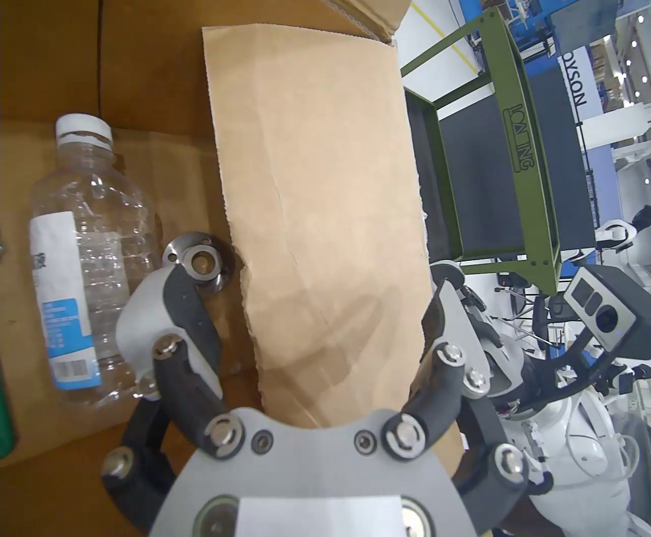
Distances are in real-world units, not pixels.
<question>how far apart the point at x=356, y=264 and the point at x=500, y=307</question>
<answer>Roughly 351.2 centimetres in a straight line.</answer>
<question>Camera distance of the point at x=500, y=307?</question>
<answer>About 283.7 centimetres.</answer>
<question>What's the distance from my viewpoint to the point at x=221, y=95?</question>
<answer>I'd estimate 11.5 centimetres.</answer>
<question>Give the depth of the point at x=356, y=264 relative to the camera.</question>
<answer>Approximately 13.4 centimetres.</answer>
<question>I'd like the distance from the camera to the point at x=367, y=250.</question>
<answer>It's about 13.7 centimetres away.</answer>
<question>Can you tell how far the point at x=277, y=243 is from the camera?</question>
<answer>Around 12.1 centimetres.</answer>
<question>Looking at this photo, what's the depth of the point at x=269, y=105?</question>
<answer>12.1 centimetres or so.</answer>
